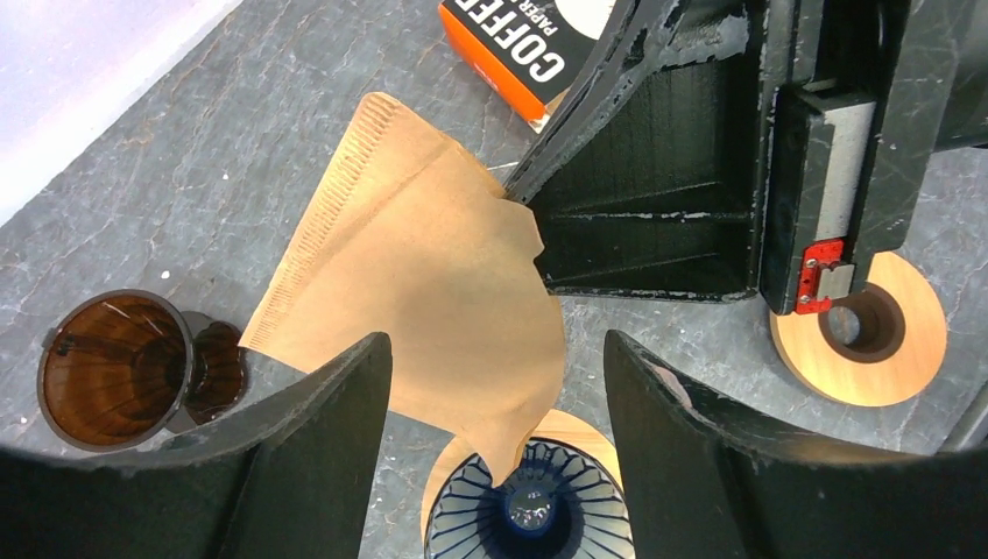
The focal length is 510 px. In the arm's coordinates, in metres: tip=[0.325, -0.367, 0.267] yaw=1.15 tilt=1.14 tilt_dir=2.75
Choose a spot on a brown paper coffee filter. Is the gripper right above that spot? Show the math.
Brown paper coffee filter: at (406, 264)
Spot straight below the gripper: (496, 344)
Gap right in the image ~ -0.023 m
Gap up in the image ~ 0.020 m
Image right, in the arm's axes = (cos(yaw), sin(yaw)) = (cos(1.15), sin(1.15)) = (0.408, 0.913)
Image up, in the arm's axes = (-sin(yaw), cos(yaw)) = (-0.913, 0.408)
Move = gap right * image right + gap up * image up = -0.023 * (0.408, 0.913) + 0.020 * (-0.913, 0.408) = (-0.028, -0.013) m
New position = tip + move = (0.325, -0.367) + (-0.028, -0.013) = (0.297, -0.380) m
Distance to move = sqrt((-0.028)**2 + (-0.013)**2) = 0.031 m
Lined up (within 0.02 m)? 0.031 >= 0.02, so no
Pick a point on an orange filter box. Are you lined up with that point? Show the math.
Orange filter box: at (523, 40)
Spot straight below the gripper: (496, 344)
Gap right in the image ~ 0.009 m
Gap up in the image ~ 0.261 m
Image right, in the arm's axes = (cos(yaw), sin(yaw)) = (cos(1.15), sin(1.15)) = (0.408, 0.913)
Image up, in the arm's axes = (-sin(yaw), cos(yaw)) = (-0.913, 0.408)
Move = gap right * image right + gap up * image up = 0.009 * (0.408, 0.913) + 0.261 * (-0.913, 0.408) = (-0.235, 0.115) m
New position = tip + move = (0.325, -0.367) + (-0.235, 0.115) = (0.090, -0.252) m
Distance to move = sqrt((-0.235)**2 + 0.115**2) = 0.262 m
Lined up (within 0.02 m)? 0.262 >= 0.02, so no
